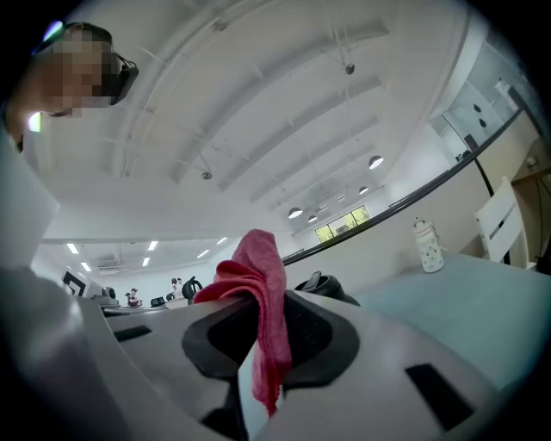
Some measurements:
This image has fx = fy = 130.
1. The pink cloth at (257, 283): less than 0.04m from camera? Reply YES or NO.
NO
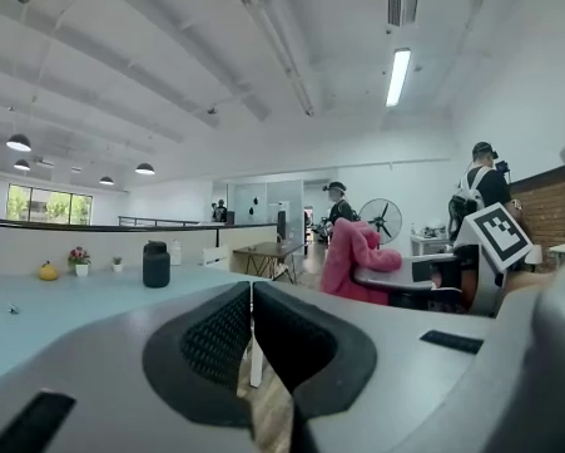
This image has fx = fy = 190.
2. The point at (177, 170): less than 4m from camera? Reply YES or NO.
NO
